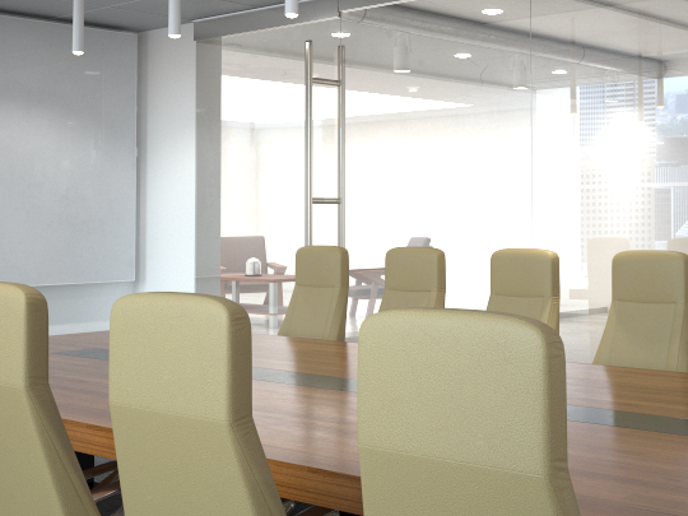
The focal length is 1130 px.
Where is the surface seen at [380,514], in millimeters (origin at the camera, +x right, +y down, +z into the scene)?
(70, 474, 2152)

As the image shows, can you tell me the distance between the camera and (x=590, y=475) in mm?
2952

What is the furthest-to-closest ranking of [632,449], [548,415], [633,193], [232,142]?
[232,142] → [633,193] → [632,449] → [548,415]

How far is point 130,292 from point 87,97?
2.03 metres

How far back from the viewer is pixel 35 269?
10825 millimetres

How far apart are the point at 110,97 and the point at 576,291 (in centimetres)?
548

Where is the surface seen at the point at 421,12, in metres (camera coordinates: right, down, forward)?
(0.61, -1.97, 8.94)

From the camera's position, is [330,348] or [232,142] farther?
[232,142]

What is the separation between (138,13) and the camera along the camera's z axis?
34.9 feet

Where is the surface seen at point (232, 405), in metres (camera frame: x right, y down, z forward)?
(-0.23, 0.30, 2.43)

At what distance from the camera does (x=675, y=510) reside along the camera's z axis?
258 cm

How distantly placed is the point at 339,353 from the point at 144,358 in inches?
126

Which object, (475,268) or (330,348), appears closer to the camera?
(330,348)

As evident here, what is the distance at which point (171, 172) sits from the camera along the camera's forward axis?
1137 cm

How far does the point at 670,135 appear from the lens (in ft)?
24.2

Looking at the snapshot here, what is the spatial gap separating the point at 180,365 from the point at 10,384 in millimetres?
712

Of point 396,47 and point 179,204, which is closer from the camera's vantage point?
point 396,47

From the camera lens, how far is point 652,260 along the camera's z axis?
554 cm

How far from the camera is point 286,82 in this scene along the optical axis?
10108 mm

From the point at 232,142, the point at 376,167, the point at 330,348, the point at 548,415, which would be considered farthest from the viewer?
the point at 232,142

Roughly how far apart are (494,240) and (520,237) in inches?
9.6

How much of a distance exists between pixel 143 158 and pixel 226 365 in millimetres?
9536

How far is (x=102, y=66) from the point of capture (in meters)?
11.2
